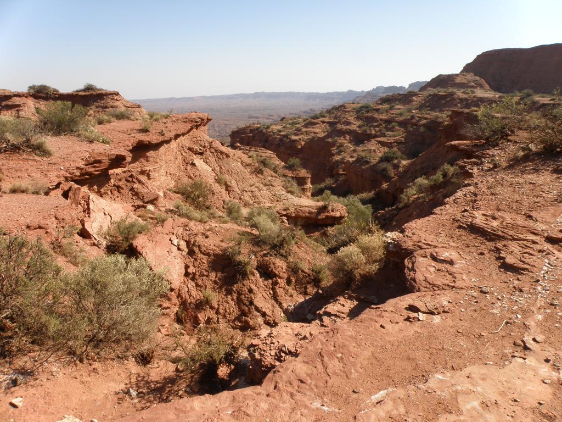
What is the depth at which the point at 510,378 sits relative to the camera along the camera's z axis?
126 inches

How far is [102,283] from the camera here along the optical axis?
496 cm

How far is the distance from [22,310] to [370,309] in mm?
4840

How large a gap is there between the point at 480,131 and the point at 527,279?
442 inches

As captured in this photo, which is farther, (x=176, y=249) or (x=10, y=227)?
(x=176, y=249)

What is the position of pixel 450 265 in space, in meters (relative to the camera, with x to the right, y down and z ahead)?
(2.95, 0.95, 5.43)

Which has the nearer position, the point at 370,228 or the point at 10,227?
the point at 10,227

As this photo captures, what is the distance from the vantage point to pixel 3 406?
11.4 feet

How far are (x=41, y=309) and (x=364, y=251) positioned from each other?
19.2ft

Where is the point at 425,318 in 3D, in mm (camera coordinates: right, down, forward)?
(2017, 1502, 4359)

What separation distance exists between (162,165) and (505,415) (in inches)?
442

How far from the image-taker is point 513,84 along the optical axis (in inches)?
1885

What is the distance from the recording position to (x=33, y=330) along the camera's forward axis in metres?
4.13

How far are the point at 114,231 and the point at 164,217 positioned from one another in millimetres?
1556

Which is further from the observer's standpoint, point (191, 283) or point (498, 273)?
point (191, 283)

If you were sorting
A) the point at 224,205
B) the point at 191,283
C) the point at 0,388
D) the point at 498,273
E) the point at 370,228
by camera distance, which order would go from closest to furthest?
the point at 0,388, the point at 498,273, the point at 191,283, the point at 370,228, the point at 224,205

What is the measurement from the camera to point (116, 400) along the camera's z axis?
432 centimetres

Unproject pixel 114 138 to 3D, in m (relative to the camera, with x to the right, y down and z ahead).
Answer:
(-5.41, -2.35, 10.15)

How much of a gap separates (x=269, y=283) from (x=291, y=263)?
36.5 inches

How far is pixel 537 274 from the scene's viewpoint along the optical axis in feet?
15.9

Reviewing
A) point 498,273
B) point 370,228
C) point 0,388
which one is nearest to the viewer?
point 0,388

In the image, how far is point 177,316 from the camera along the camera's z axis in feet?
22.9

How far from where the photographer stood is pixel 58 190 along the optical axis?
736cm
